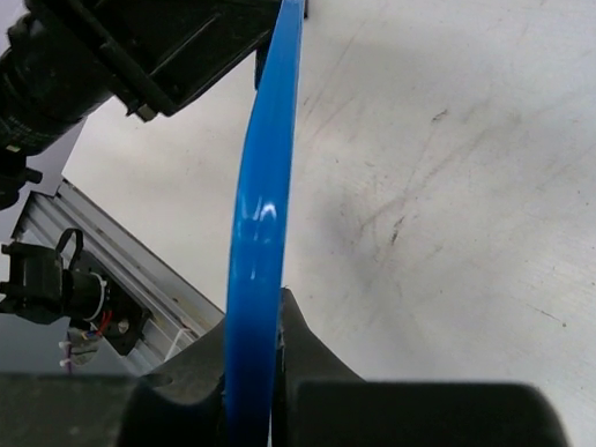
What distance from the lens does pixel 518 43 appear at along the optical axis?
15.66 inches

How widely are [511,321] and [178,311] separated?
37.2cm

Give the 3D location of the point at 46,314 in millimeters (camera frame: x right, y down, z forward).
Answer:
(-300, 109, 523)

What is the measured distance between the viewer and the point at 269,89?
0.264 ft

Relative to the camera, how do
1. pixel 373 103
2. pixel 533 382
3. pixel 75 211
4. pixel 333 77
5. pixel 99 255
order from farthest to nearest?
1. pixel 75 211
2. pixel 99 255
3. pixel 333 77
4. pixel 373 103
5. pixel 533 382

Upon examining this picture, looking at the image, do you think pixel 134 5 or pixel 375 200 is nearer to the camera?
pixel 134 5

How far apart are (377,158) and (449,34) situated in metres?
0.13

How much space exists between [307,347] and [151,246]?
54.2 centimetres

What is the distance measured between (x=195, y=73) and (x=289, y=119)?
19.8 centimetres

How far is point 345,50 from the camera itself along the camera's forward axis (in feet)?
1.64

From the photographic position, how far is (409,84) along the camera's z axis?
0.45 metres

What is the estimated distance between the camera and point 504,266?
1.162 ft

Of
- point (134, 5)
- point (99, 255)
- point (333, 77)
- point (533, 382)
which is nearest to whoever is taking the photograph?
point (134, 5)

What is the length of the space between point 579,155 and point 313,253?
0.24 meters

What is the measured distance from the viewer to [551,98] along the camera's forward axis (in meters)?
0.37

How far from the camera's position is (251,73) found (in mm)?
577

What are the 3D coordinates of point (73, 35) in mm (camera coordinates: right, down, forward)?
(-116, -97, 232)

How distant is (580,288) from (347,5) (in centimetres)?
37.9

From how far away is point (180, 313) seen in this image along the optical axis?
0.54m

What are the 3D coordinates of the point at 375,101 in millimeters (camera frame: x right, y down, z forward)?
(78, -122, 462)

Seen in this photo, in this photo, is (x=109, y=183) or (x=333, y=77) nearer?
(x=333, y=77)

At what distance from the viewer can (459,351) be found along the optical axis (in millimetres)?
354

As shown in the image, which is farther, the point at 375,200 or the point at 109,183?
the point at 109,183
